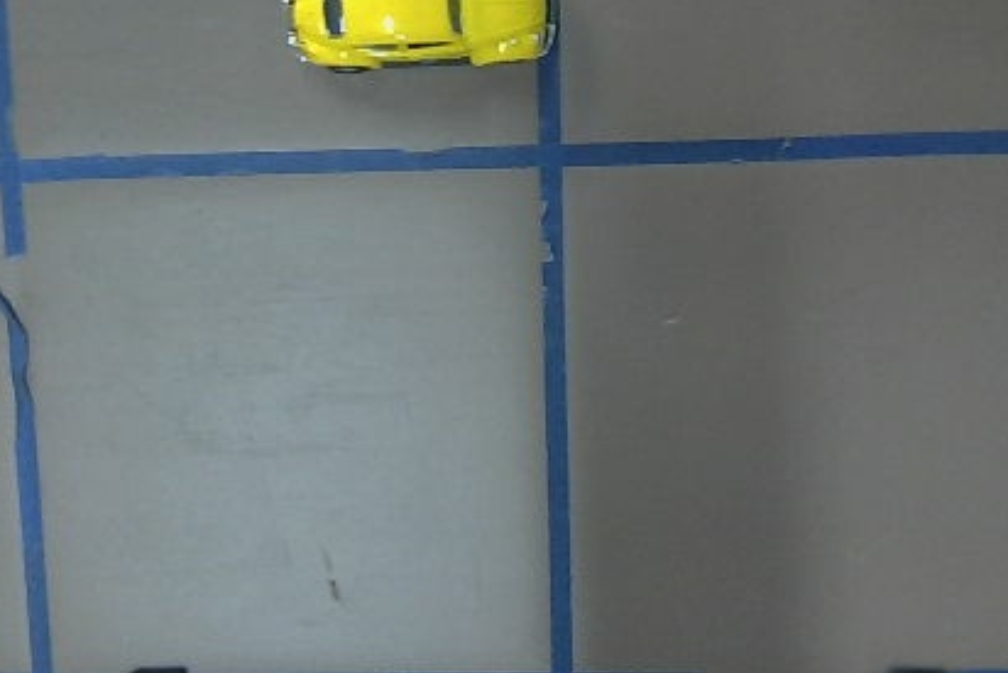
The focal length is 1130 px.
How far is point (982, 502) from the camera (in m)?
0.491
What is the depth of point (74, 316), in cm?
51.6
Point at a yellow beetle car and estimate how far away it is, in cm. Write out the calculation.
Position in the image: (365, 13)
Opposite edges: (288, 17), (554, 0)
Apparent span = √((554 - 288)² + (17 - 0)²) = 267 px
True span ≈ 10.9 cm
Distance from the camera = focal length × true span / apparent span = 1130 × 10.9 / 267 = 46.1 cm
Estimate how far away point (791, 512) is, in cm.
49.9
